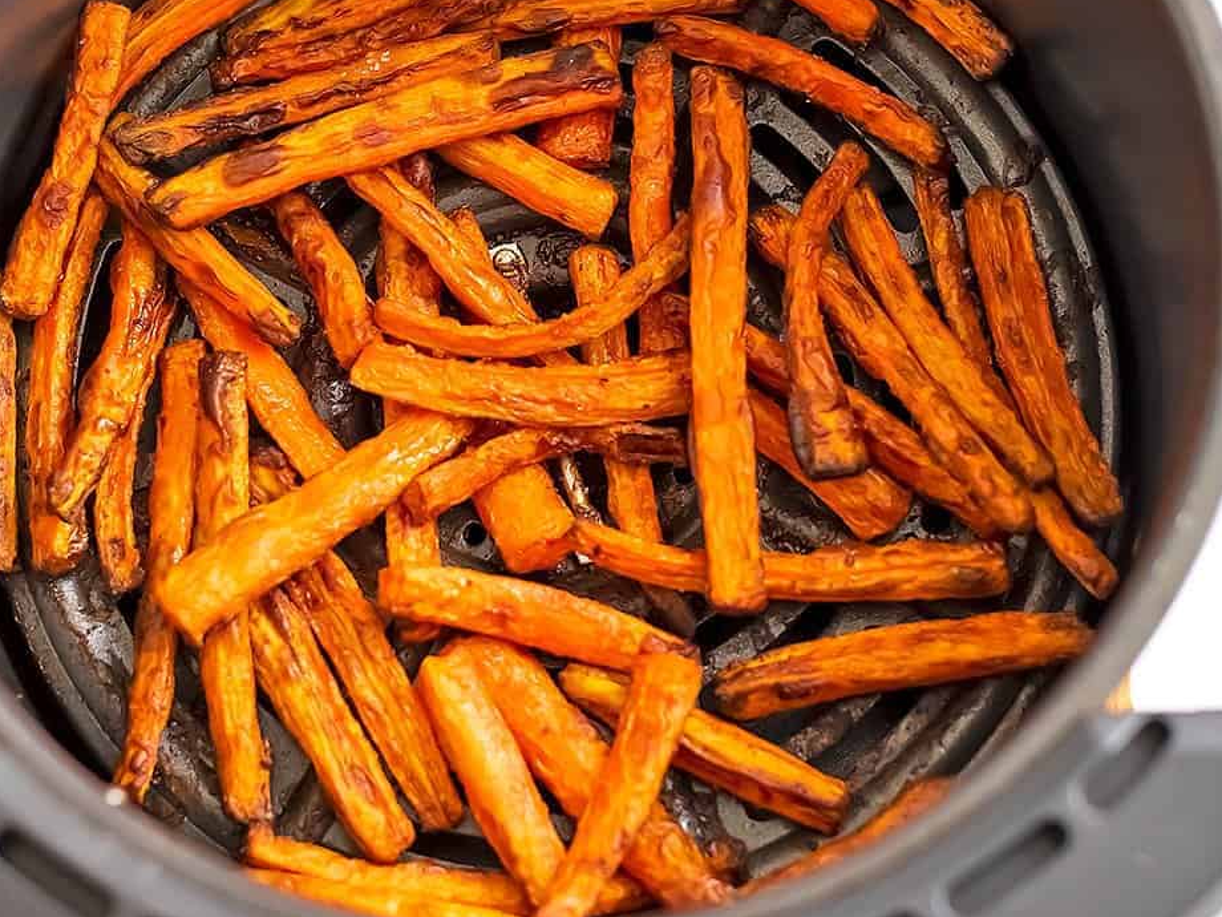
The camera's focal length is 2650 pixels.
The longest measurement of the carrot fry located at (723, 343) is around 8.8 cm.
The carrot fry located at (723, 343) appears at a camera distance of 42.7 cm.
